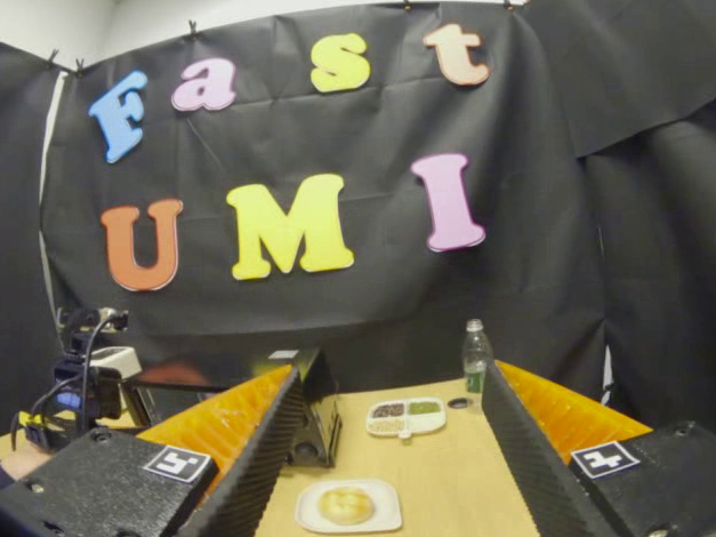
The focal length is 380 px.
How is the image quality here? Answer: The scene is brightly lit, but the picture is slightly soft and lacks fine detail.
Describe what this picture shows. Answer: A black and orange gripper reaches over a light wooden table holding a plate of food, a divided dish, a bottle and a dark box-like appliance, with colourful letters spelling "Fast UMI" on a black backdrop behind.
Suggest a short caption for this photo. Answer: Gripper over a table with food
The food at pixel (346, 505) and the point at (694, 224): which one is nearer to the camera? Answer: Going with the food at pixel (346, 505).
